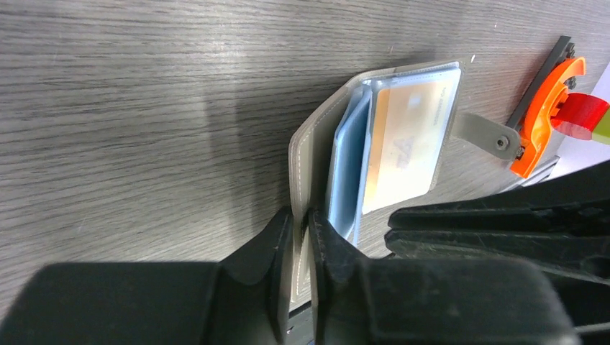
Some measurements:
Operator: From this vantage point, how far off is the point at (476, 178)? In millimetres, please.
Robot: 375 mm
Operator: I need to know which of the point at (488, 35) and the point at (421, 111) is farther from the camera.
Robot: the point at (488, 35)
Operator: What is the distance between the camera and the point at (560, 38)? In millimetres, please.
Robot: 332 mm
Operator: Guess how far the point at (323, 83) is from the lens. In millimetres, please.
Robot: 154 mm
Operator: Distance of the point at (531, 24) from the lens? In millimetres, please.
Robot: 273 mm
